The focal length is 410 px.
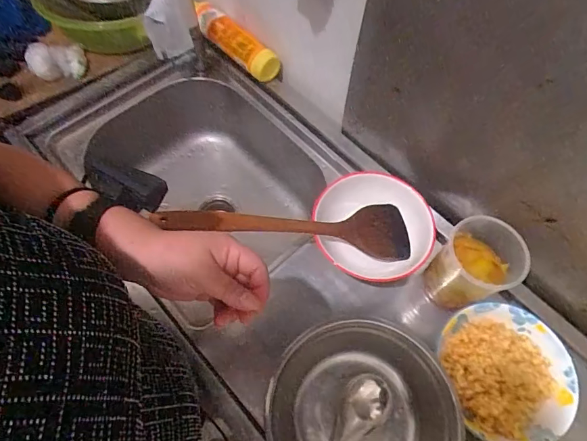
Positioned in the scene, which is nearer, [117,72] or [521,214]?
[521,214]

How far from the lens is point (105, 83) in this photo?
2.442ft

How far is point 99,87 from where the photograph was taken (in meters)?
0.74

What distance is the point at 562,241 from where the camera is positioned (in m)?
0.54

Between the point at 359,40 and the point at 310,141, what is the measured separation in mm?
189

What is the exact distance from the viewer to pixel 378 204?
2.143 feet

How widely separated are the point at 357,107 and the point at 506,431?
0.53 metres

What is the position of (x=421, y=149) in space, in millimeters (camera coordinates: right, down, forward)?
(201, -111, 647)

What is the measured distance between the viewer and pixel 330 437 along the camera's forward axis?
0.53 m

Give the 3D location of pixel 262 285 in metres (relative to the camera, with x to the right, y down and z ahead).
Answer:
(-0.027, 0.058, 0.369)

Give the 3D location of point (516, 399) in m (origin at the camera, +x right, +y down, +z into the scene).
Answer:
(0.278, 0.223, 0.514)

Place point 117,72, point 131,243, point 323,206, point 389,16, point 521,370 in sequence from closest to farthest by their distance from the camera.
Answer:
point 131,243, point 521,370, point 389,16, point 323,206, point 117,72

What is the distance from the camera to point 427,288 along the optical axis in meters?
0.62

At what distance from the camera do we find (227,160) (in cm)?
92.1

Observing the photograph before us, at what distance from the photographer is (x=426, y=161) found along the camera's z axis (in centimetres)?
65.1

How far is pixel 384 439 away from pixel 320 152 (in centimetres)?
47.0

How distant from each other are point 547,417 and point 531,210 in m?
0.26

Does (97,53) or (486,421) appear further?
(97,53)

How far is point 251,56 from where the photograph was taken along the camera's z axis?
2.439 ft

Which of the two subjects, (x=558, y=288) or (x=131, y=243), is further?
(x=558, y=288)

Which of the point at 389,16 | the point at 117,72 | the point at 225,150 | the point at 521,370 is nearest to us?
the point at 521,370

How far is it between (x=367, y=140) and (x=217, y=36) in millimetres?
335

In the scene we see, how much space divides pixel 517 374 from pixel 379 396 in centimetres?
17.3
